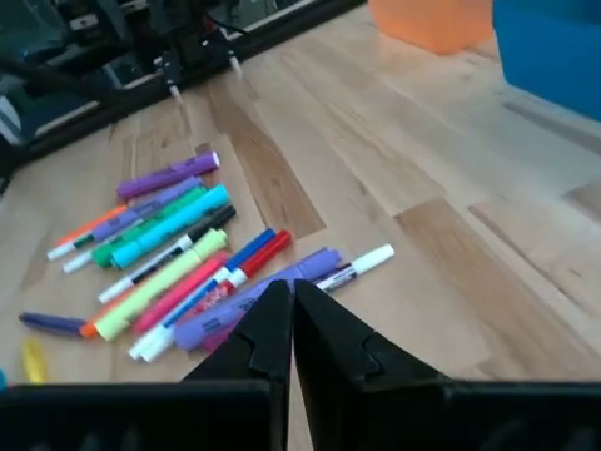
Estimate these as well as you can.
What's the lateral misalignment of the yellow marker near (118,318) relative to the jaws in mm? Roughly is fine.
113 left
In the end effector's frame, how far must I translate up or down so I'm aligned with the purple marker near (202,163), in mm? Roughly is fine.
36 down
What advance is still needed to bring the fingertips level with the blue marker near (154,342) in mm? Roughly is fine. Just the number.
144
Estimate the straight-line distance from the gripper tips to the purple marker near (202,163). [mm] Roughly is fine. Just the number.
348
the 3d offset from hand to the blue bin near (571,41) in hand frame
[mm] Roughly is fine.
208 right, then 77 up, then 208 forward
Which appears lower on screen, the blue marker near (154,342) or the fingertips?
the blue marker near (154,342)
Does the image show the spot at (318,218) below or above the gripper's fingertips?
above
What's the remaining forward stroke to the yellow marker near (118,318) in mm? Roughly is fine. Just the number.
168
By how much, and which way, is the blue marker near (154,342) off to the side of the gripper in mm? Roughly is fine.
80 left
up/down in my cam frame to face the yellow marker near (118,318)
down
